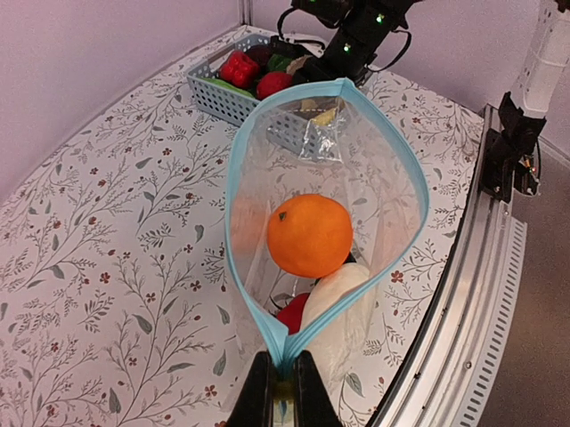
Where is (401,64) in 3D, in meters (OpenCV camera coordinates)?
(0.306, -0.373, 0.679)

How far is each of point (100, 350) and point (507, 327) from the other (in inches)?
21.71

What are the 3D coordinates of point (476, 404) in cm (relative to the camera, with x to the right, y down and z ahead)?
(24.5, 24.7, 27.5)

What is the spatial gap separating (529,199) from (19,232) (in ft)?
3.09

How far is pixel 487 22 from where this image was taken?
18.75 inches

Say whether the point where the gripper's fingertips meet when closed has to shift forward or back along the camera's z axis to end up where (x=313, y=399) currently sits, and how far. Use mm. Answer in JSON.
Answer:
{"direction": "back", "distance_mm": 29}

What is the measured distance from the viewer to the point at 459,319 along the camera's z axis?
0.34 m

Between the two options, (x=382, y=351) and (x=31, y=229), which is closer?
(x=382, y=351)

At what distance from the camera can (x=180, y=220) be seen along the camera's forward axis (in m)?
0.42

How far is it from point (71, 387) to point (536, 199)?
828mm

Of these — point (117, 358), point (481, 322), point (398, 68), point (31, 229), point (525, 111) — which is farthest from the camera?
point (398, 68)

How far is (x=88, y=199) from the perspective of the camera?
434 millimetres

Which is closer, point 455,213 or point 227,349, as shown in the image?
point 227,349

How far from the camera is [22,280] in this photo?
1.149 feet

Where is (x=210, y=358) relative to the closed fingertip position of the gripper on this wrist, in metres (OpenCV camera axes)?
(-0.084, 0.121, 0.224)

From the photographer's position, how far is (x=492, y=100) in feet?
1.97

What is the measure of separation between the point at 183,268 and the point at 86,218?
0.645ft

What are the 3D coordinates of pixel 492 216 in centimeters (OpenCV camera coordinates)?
(35.6, 1.2, 42.9)

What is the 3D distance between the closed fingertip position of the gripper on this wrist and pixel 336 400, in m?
0.26

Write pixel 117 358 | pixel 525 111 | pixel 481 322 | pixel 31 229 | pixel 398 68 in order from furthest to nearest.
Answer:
pixel 398 68
pixel 31 229
pixel 525 111
pixel 481 322
pixel 117 358

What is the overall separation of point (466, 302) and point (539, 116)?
31.8 cm

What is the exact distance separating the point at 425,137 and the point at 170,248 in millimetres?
484

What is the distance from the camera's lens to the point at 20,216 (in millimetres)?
413

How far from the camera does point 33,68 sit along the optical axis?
1.265 ft

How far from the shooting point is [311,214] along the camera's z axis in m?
0.25

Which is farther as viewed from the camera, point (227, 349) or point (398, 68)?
point (398, 68)

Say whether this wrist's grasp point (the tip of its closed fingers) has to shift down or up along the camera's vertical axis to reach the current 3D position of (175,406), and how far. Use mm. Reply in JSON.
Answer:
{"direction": "down", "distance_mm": 173}
